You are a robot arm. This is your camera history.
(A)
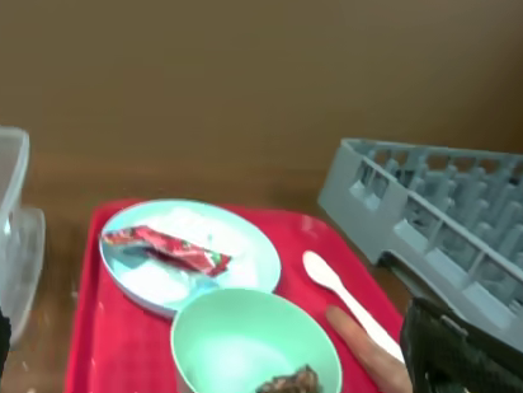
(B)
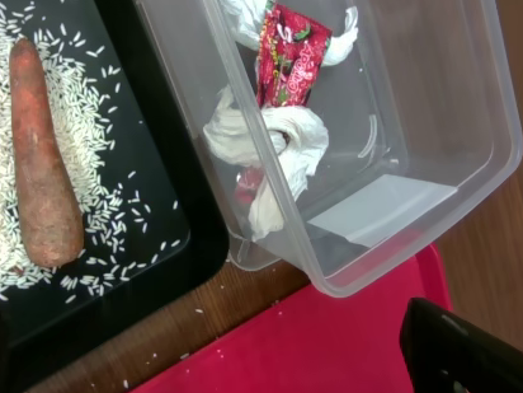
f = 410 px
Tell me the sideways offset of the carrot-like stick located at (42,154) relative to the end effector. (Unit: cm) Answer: 8.8 centimeters left
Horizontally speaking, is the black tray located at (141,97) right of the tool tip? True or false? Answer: False
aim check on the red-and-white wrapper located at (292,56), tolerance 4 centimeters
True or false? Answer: False
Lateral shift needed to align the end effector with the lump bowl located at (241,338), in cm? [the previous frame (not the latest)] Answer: 3.1 centimeters right
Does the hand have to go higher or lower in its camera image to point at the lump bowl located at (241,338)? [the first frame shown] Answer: Down
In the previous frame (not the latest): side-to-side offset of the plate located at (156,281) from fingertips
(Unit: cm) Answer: 4.4 centimeters left
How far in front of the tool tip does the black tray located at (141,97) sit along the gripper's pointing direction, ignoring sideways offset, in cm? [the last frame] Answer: Approx. 18.7 centimeters
